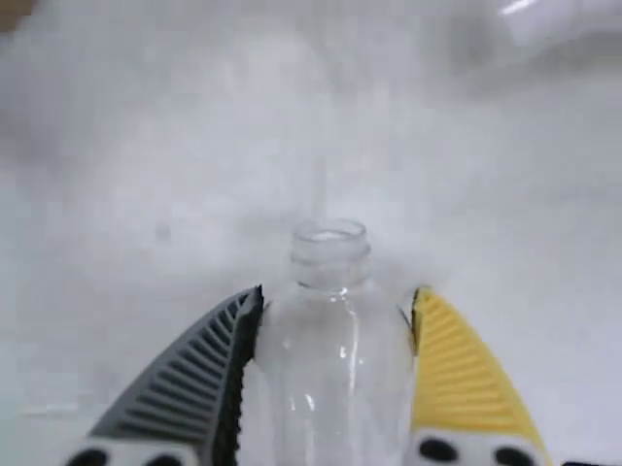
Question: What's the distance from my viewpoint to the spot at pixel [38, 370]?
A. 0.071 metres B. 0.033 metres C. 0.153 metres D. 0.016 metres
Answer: C. 0.153 metres

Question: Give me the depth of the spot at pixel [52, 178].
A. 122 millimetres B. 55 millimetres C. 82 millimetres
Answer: A. 122 millimetres

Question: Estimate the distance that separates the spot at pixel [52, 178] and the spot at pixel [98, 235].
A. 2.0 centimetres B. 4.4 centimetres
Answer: A. 2.0 centimetres

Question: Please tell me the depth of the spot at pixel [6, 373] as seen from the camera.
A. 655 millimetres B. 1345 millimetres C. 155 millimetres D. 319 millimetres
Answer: C. 155 millimetres

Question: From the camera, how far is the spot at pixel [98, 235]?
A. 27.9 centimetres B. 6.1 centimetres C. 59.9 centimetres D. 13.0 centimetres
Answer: D. 13.0 centimetres

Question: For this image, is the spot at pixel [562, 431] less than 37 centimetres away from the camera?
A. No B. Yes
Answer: B. Yes

